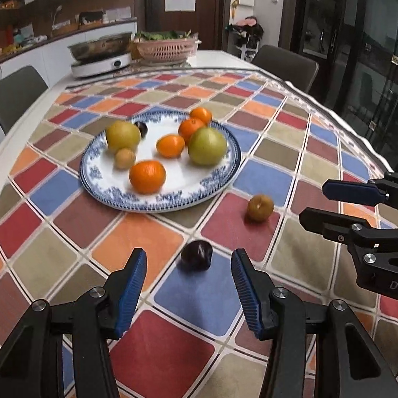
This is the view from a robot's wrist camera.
Width of the dark purple plum at <196, 255> please. Answer in centimeters. Format: JSON
Answer: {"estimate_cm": 2.6}
How far does the camera sit from the tablecloth at <137, 238>? Answer in centimeters. Format: JSON
Answer: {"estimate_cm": 19.6}
Based on this photo, what's the distance between the blue-and-white patterned plate at <211, 180> and the dark purple plum at <196, 255>? Answer in centimeters. Format: JSON
Answer: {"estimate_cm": 9.8}
